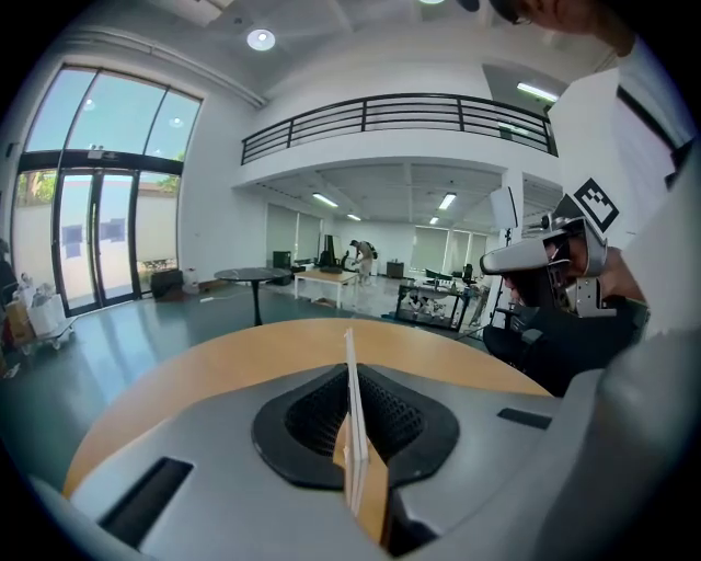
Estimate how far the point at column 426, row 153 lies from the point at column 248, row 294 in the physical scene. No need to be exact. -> 368 centimeters.
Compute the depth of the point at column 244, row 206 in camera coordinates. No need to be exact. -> 346 centimeters.
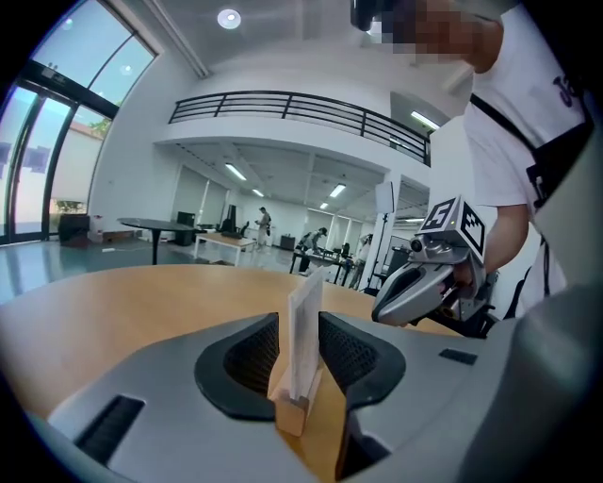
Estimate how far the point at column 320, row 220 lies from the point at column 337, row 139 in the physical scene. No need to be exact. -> 340 centimeters.
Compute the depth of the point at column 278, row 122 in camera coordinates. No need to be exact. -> 190 centimeters.
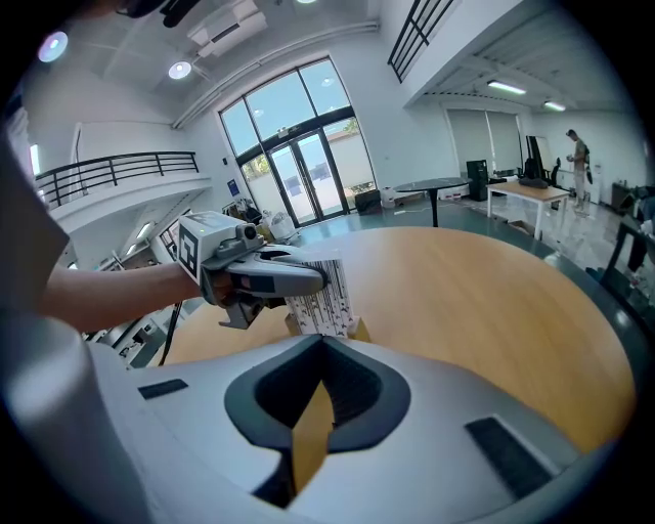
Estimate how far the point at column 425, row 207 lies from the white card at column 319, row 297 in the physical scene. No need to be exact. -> 347 centimeters.
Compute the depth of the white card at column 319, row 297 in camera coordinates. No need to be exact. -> 16 centimeters.
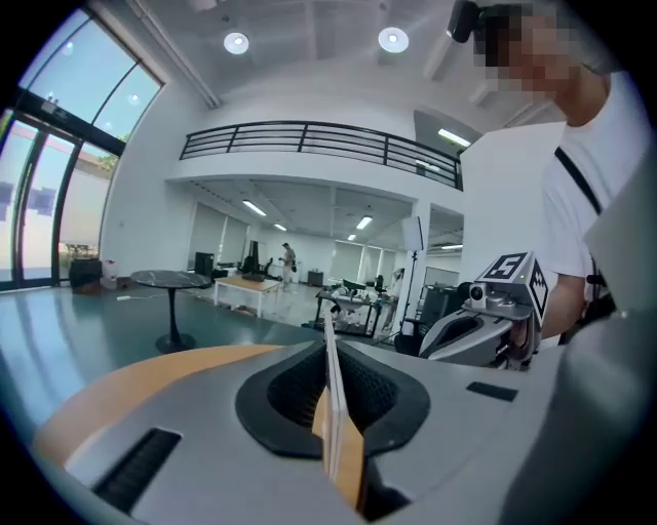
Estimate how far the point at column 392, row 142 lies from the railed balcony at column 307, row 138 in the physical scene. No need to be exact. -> 151 centimeters.
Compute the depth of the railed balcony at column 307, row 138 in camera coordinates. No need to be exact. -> 223 centimeters.
